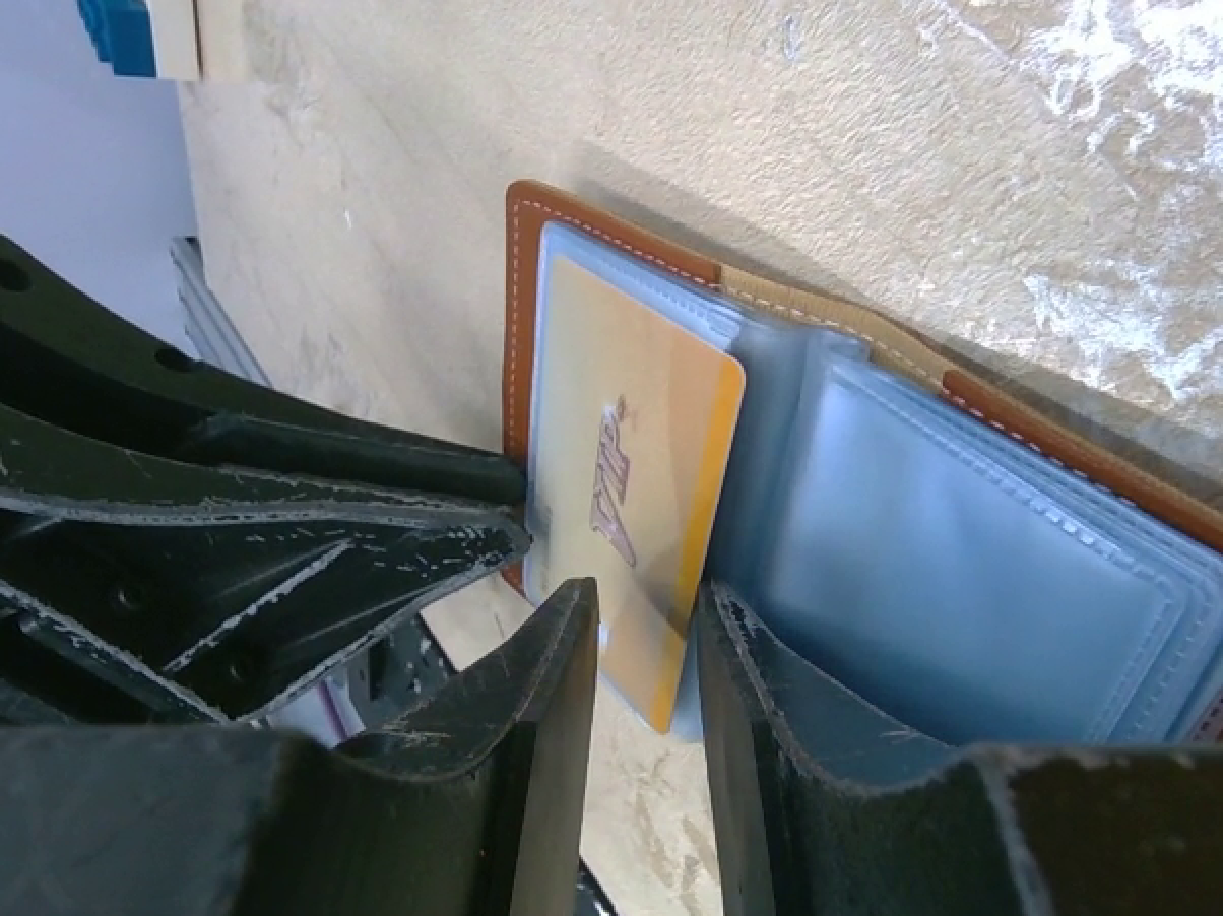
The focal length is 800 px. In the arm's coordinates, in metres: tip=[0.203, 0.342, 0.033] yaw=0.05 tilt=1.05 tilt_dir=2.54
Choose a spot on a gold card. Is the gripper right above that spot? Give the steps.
Gold card: pixel (636, 401)
Going straight down, the gripper lands at: (657, 591)
Offset right in the picture ≈ -0.003 m
Offset up in the picture ≈ 0.035 m
Picture right, in the arm's axes = (cos(yaw), sin(yaw)) = (cos(0.05), sin(0.05)) = (0.999, 0.050)
Picture up, in the arm's axes = (-sin(yaw), cos(yaw)) = (-0.050, 0.999)
Move = offset right × picture right + offset up × picture up = -0.003 × (0.999, 0.050) + 0.035 × (-0.050, 0.999) = (-0.005, 0.035) m
Target = tip + move = (0.203, 0.342) + (-0.005, 0.035) = (0.198, 0.377) m
Distance to move = √((-0.005)² + 0.035²) = 0.035 m
Lined up (within 0.02 m)? 0.035 ≥ 0.02, so no
